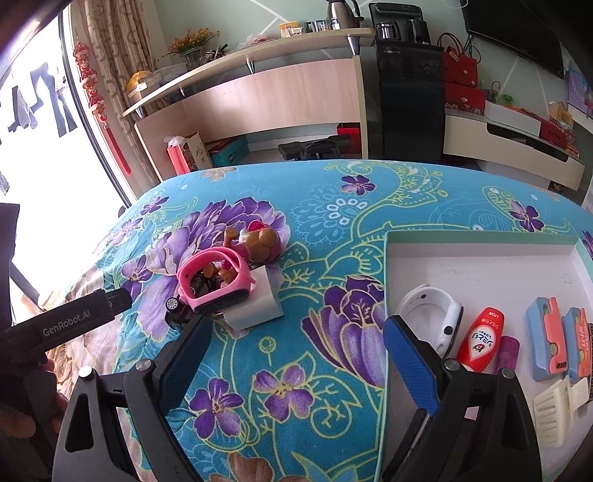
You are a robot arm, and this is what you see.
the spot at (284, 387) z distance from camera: 0.138 metres
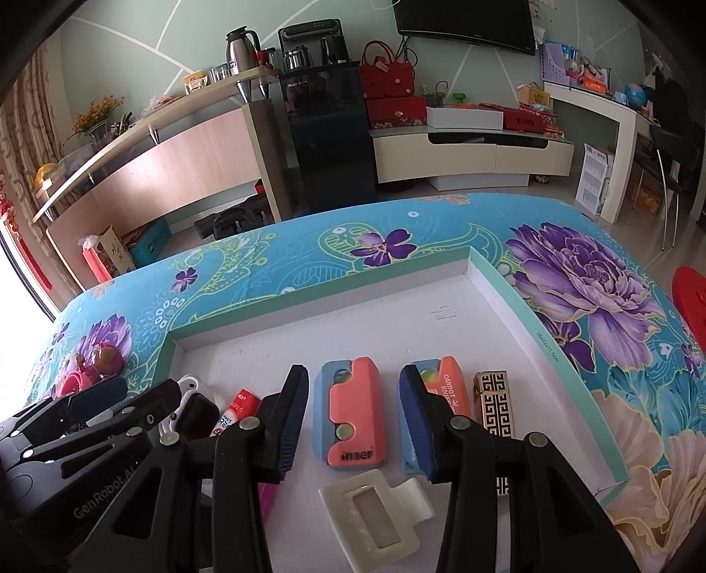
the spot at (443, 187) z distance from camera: 1.287 metres
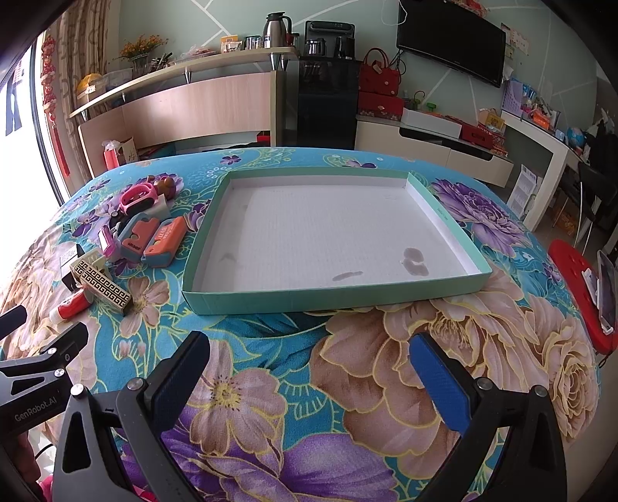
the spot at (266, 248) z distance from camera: 0.247 metres
